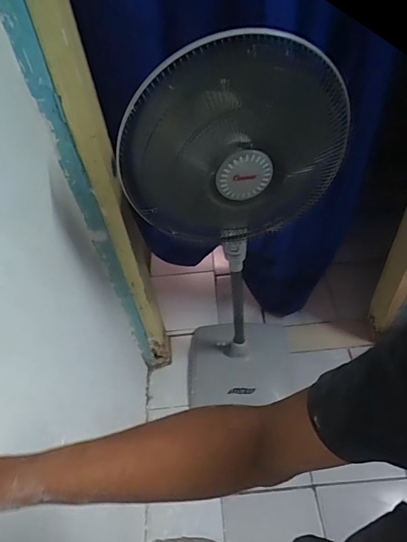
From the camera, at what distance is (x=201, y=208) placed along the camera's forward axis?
2.613 ft

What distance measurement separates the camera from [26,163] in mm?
847

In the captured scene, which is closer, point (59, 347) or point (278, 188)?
point (278, 188)

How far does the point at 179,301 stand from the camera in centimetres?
175.1

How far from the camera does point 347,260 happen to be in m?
1.57

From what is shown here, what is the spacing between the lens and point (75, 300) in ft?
3.76

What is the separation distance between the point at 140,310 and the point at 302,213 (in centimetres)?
60.1

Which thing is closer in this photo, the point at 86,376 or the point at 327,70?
the point at 327,70

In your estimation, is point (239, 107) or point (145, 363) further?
point (145, 363)

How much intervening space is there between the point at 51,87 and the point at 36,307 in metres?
0.58

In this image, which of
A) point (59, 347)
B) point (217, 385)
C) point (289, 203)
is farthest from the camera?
point (217, 385)

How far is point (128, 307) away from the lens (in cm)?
130.2

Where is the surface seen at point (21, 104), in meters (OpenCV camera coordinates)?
(-0.330, -0.302, 0.747)

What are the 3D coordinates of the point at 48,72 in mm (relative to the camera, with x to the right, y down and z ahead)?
(-267, -341, 710)

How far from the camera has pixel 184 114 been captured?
0.66 m

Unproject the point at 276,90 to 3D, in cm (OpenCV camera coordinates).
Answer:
(12.7, -31.6, 72.3)

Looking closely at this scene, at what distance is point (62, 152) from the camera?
83.7cm

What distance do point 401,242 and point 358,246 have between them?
301 millimetres

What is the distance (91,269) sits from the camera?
1113 millimetres

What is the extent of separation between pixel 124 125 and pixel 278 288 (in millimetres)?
1051

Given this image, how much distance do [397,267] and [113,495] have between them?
119.8 centimetres

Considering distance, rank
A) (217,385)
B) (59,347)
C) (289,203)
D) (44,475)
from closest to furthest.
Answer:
1. (44,475)
2. (289,203)
3. (59,347)
4. (217,385)

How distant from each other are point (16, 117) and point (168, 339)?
100.4cm
